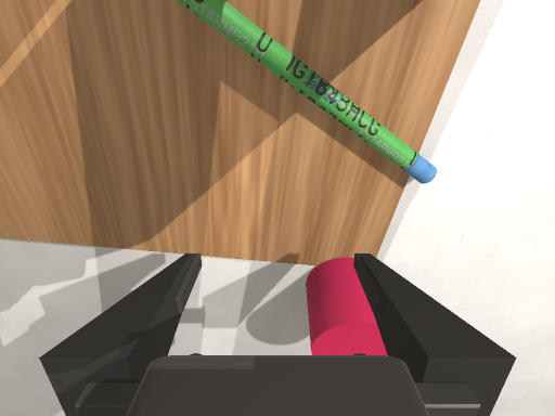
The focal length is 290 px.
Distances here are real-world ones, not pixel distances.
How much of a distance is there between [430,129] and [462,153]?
0.021 m

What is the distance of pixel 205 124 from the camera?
0.126 m

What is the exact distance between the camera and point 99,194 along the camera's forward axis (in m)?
0.147

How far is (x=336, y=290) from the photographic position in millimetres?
150

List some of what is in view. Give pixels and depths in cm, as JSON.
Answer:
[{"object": "cylinder", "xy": [340, 312], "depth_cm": 14.0}, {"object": "pen", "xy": [309, 85], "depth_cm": 10.7}]

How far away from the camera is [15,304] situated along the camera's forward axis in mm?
201

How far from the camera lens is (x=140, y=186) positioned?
144 millimetres

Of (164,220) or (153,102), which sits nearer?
(153,102)

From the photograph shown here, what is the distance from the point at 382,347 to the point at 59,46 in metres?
0.191

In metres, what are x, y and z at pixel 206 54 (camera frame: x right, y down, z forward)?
(-0.027, -0.059, 0.111)

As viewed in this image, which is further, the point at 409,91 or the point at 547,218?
the point at 547,218

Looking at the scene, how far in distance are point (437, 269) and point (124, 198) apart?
181 mm

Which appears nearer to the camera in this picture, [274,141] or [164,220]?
[274,141]

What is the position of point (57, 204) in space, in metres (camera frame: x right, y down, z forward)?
(-0.115, -0.002, 0.151)

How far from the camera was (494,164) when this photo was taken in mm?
135

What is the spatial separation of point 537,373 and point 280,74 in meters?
0.312

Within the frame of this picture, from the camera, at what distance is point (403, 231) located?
0.158 meters

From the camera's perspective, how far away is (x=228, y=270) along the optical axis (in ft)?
0.582
